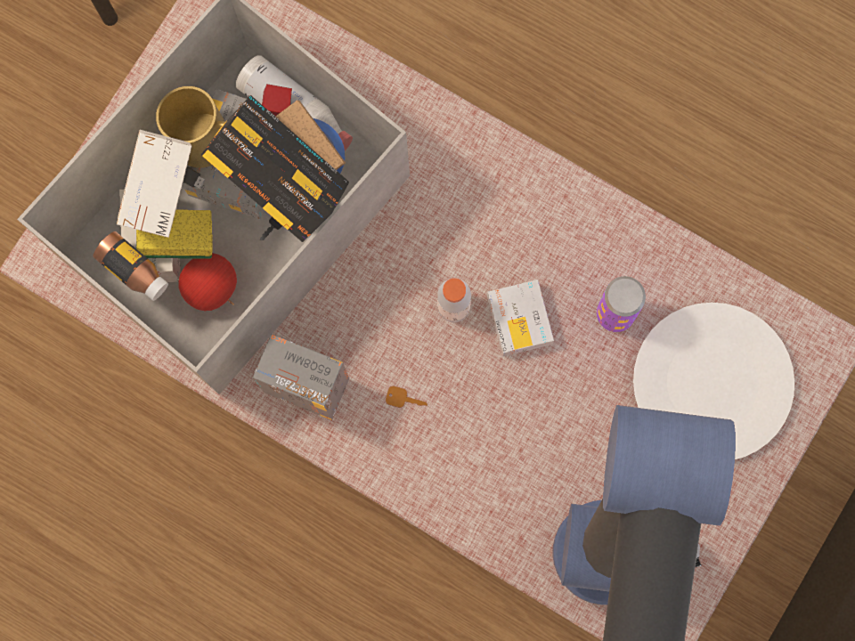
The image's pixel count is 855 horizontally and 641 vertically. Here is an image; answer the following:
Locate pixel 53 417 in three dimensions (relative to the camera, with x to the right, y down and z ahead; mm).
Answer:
(-645, 168, 3012)

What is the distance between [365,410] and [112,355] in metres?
0.812

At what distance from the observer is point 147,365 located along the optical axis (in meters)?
3.026

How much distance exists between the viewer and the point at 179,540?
2.974m

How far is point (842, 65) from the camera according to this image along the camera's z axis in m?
3.102

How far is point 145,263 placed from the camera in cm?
226.4

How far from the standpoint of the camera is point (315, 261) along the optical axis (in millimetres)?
2290

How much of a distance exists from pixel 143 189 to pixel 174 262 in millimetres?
198

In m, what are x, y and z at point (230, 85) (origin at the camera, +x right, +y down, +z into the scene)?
(-0.276, -0.329, 2.441)

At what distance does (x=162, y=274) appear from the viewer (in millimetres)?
2340

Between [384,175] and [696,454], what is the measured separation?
0.760 m

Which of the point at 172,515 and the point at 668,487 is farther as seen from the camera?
the point at 172,515

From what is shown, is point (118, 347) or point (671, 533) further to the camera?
point (118, 347)

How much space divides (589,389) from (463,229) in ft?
0.918

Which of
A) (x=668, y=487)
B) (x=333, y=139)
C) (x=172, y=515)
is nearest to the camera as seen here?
(x=668, y=487)

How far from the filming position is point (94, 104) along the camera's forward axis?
3106mm

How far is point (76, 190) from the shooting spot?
2.282 m

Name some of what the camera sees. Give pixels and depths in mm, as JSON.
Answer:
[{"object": "bottle", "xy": [130, 266], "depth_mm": 2256}, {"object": "block", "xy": [276, 98], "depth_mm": 2271}]
